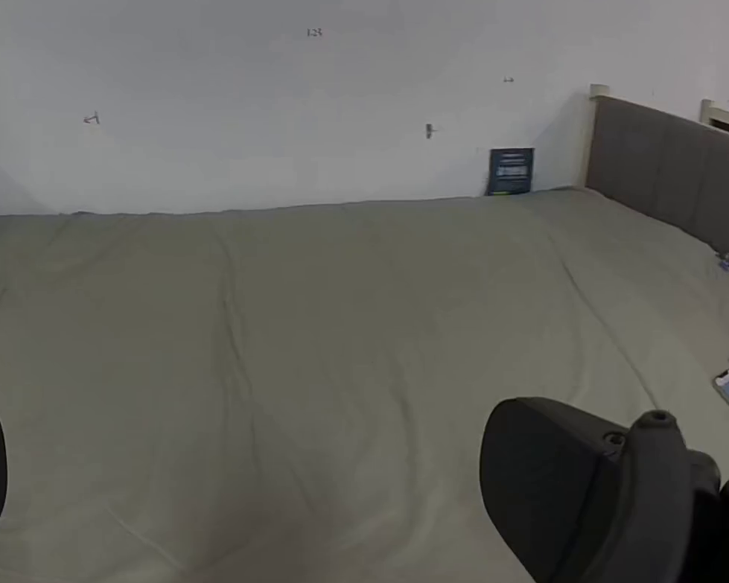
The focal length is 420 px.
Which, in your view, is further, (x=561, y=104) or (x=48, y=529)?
(x=561, y=104)

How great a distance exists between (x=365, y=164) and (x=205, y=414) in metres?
0.885

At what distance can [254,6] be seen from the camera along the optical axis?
0.876 m

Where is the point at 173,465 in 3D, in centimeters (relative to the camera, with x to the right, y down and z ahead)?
(-19.8, 20.7, 42.6)

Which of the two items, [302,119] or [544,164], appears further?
[544,164]

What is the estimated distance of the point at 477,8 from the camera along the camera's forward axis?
1023 mm

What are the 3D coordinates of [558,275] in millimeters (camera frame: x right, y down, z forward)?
(398, -15, 832)

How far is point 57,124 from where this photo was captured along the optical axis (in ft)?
2.913

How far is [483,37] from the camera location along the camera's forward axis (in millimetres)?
1074

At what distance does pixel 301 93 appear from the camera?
1033 mm

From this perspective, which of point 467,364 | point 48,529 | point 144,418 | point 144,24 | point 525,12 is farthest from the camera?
point 525,12

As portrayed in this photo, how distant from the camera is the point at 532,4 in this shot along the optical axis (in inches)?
41.46

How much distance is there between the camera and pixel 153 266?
2.530 feet

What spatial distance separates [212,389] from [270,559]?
0.247m

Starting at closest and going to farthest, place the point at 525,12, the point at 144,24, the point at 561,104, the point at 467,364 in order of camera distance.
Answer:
1. the point at 467,364
2. the point at 144,24
3. the point at 525,12
4. the point at 561,104

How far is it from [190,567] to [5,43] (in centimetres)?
130.0

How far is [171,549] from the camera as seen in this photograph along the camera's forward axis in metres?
0.344

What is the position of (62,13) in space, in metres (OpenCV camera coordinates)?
(-0.765, -0.716, 0.732)

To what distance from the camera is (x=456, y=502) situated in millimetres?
435

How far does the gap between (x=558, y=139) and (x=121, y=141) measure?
1.387 meters

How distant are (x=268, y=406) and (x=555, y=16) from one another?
1.352 m

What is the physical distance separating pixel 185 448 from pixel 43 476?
17.2 cm

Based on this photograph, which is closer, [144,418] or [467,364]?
[144,418]
